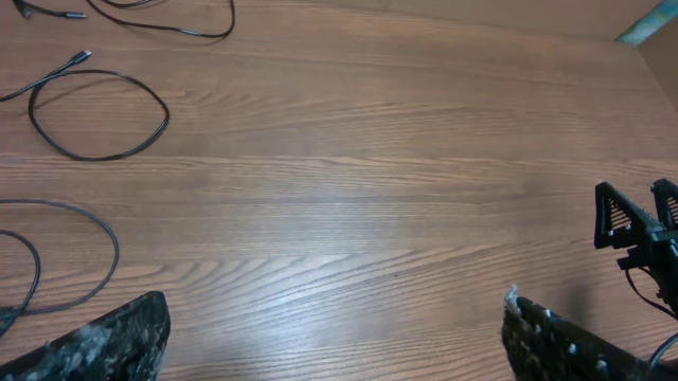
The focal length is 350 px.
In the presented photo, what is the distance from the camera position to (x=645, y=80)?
0.876m

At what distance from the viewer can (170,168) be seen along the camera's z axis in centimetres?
49.7

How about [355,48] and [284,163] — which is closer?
[284,163]

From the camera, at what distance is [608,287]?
1.932ft

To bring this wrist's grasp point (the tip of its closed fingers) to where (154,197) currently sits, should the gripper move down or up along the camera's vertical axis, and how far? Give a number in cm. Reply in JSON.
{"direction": "up", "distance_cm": 2.5}

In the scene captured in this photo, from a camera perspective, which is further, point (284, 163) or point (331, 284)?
point (284, 163)

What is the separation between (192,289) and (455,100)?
0.578 m

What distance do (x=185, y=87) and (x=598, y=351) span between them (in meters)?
0.612

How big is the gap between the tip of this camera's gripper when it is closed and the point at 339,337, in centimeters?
39.5

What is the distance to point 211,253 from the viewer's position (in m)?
0.463

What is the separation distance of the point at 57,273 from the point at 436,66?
72.3 cm

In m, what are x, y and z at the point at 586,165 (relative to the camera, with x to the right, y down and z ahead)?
(0.506, -0.053, 0.700)

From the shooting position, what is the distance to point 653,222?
371 mm

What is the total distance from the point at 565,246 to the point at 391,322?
35.9cm

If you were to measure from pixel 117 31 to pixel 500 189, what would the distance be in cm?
71.9

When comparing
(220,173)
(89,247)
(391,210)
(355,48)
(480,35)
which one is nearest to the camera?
(89,247)

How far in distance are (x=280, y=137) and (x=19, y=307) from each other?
388mm

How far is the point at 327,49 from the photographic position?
26.27 inches

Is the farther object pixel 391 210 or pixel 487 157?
pixel 487 157

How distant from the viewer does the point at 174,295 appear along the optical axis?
0.432 m

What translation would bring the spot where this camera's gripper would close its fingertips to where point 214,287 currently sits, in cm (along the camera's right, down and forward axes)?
(-16.2, 9.2, 35.1)

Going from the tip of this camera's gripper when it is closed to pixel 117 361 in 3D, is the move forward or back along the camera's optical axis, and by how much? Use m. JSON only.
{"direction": "back", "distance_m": 0.019}

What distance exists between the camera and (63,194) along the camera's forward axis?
44.9cm

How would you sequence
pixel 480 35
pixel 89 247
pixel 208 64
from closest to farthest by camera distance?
pixel 89 247, pixel 208 64, pixel 480 35

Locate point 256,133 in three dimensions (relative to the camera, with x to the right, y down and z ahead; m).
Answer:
(-0.133, -0.092, 0.553)

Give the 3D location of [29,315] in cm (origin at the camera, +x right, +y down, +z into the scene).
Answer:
(-35.5, 14.3, 38.9)

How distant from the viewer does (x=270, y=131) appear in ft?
1.839
